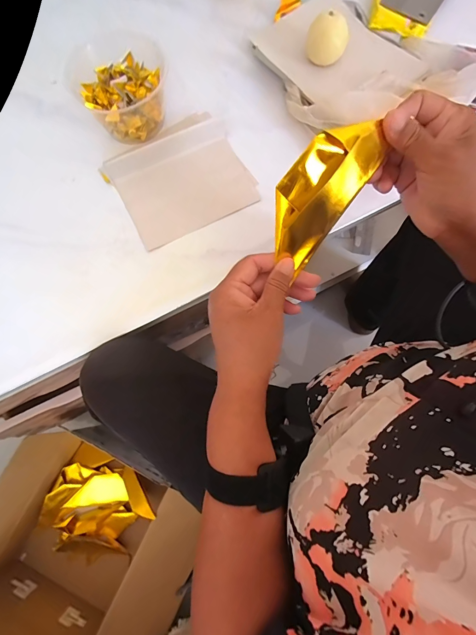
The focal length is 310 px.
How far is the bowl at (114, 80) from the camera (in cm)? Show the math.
Edges: (120, 29), (121, 142)
Physical size ≈ 17.1 cm
Size in pixels = √((121 − 120)² + (142 − 29)²) = 113 px
Depth = focal length × physical size ÷ size in pixels = 310 × 17.1 ÷ 113 = 46.9 cm
